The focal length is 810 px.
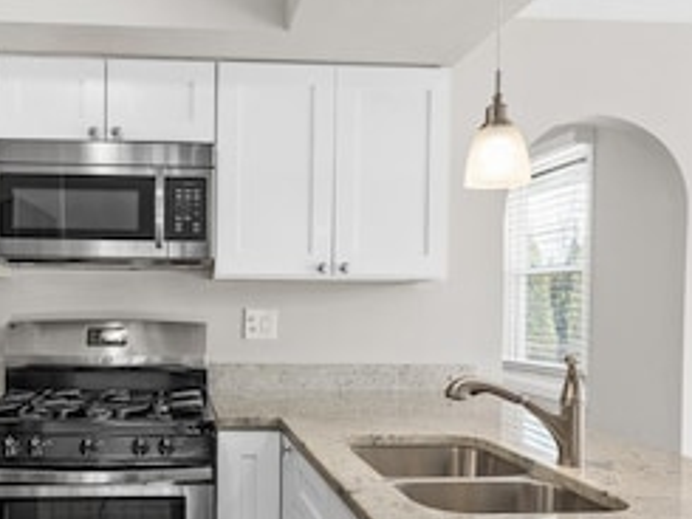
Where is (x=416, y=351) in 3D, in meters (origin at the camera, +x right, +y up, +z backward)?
(0.26, -0.38, -3.33)

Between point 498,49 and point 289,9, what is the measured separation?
921 millimetres

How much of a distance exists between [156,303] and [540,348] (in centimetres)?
283

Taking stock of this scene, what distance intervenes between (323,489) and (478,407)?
4.00 ft

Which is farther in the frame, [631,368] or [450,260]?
[631,368]

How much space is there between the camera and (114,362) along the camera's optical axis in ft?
9.43

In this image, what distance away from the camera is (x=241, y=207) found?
2868mm

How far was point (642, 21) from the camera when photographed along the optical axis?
3.63m

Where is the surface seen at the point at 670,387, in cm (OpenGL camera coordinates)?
(136, -57, -373)

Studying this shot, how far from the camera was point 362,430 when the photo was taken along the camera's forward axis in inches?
93.7

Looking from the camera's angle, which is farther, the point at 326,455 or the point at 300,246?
the point at 300,246

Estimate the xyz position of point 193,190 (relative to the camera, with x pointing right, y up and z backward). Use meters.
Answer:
(-0.54, 0.24, -2.78)

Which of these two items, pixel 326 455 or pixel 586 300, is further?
pixel 586 300

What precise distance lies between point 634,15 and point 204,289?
2066mm

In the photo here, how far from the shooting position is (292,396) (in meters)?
3.16

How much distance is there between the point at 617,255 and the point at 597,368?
1.94ft

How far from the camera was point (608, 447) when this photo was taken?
213cm

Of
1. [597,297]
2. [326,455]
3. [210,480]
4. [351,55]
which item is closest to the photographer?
[326,455]

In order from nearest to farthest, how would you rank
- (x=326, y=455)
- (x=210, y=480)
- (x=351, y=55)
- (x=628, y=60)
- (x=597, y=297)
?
(x=326, y=455) → (x=210, y=480) → (x=351, y=55) → (x=628, y=60) → (x=597, y=297)

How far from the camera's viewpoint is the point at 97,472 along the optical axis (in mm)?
2326

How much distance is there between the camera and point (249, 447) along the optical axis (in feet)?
8.31

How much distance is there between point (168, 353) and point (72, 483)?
733 millimetres

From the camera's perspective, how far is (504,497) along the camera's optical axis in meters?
1.88
